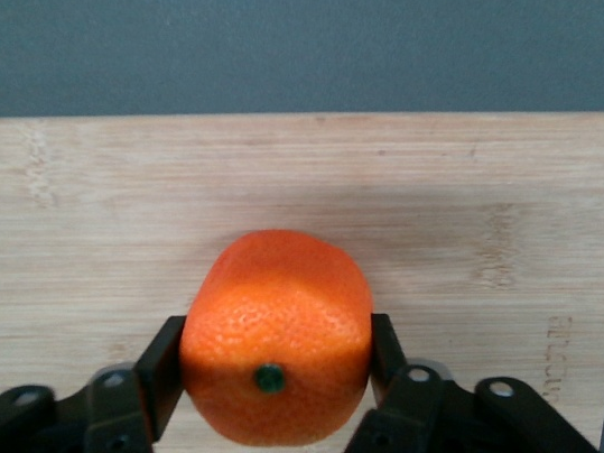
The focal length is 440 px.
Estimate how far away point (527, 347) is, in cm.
18.5
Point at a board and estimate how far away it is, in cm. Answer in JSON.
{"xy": [451, 205], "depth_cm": 17.2}
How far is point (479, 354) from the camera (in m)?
0.186
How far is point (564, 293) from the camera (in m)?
0.180
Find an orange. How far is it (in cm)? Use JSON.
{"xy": [275, 334], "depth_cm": 12.4}
